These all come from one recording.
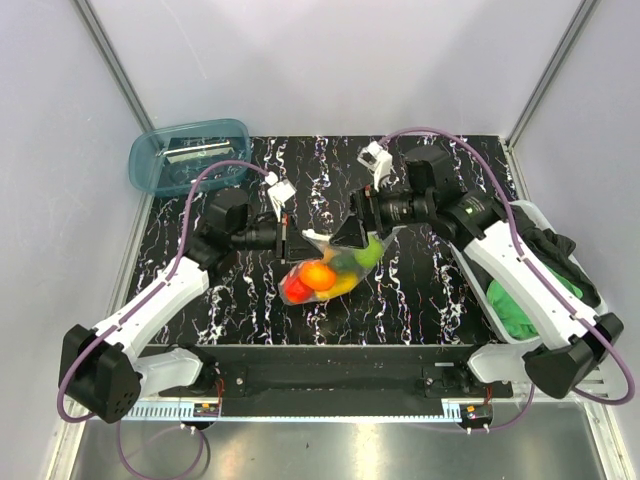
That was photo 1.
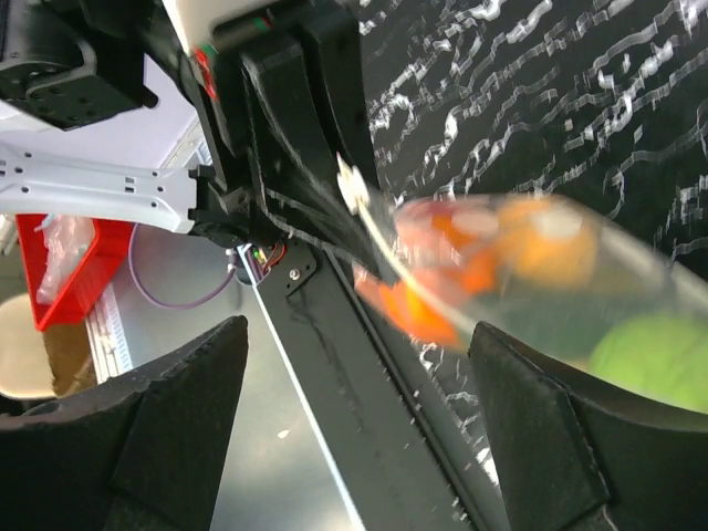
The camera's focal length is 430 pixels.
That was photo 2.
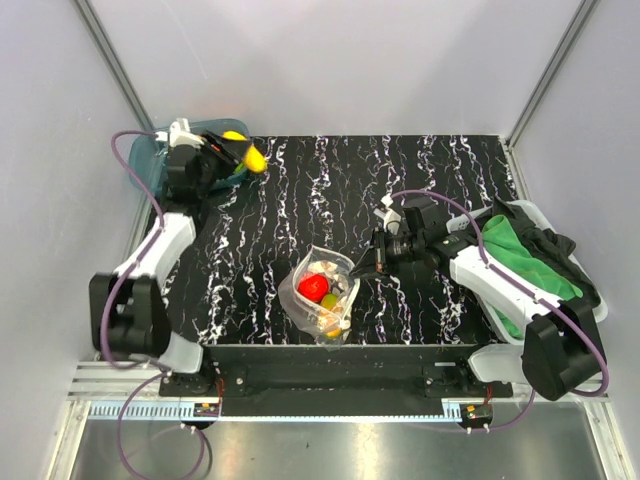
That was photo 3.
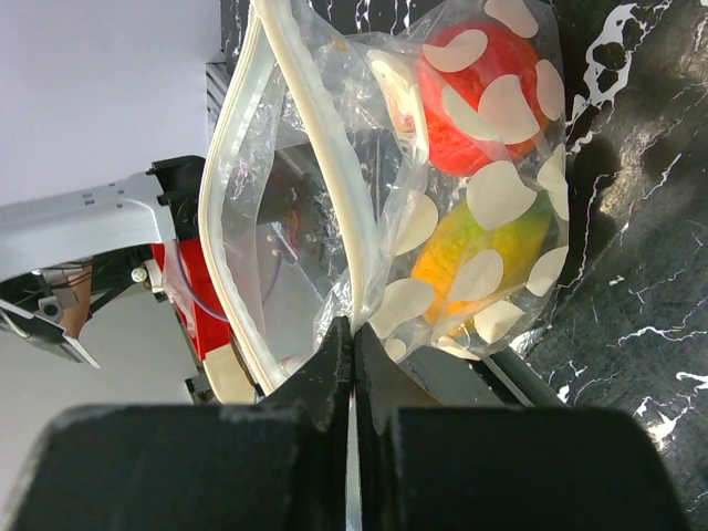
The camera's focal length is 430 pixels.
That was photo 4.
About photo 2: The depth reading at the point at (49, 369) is one hundred twenty-seven centimetres.
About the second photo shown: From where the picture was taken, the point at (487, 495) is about forty-one centimetres away.
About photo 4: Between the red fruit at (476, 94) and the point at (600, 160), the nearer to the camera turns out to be the red fruit at (476, 94).
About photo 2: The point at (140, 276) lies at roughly eighty-one centimetres from the camera.
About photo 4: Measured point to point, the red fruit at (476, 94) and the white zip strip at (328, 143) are nine centimetres apart.
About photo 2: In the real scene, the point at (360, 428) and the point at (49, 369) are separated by one hundred twenty-one centimetres, point to point.
